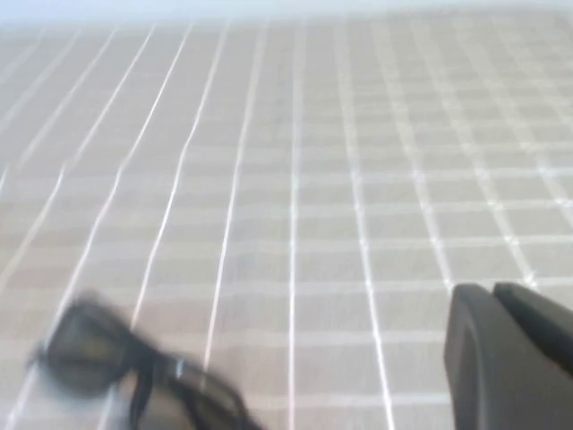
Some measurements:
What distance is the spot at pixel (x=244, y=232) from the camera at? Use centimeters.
39.0 cm
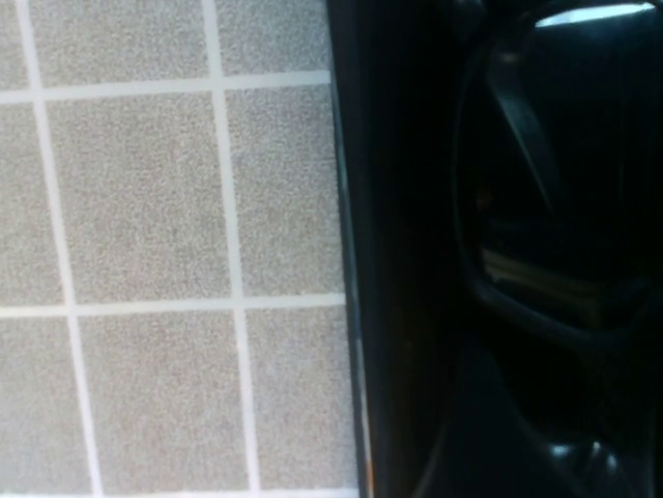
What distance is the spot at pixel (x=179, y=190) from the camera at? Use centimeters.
13.9 cm
